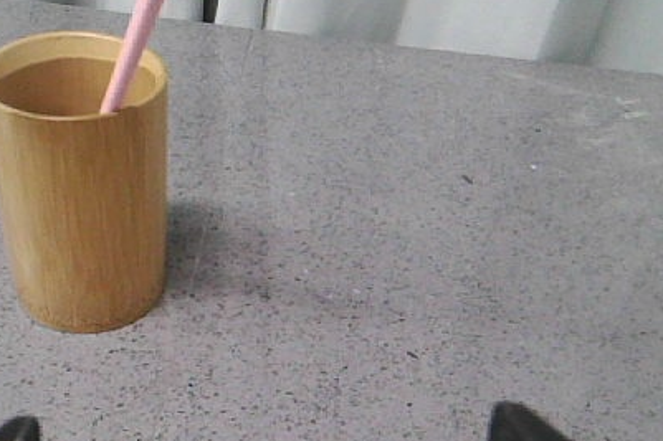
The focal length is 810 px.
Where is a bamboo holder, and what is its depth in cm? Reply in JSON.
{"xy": [78, 172], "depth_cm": 34.5}
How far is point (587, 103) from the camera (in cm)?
64.5
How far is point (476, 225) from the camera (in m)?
0.51
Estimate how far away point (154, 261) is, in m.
0.41
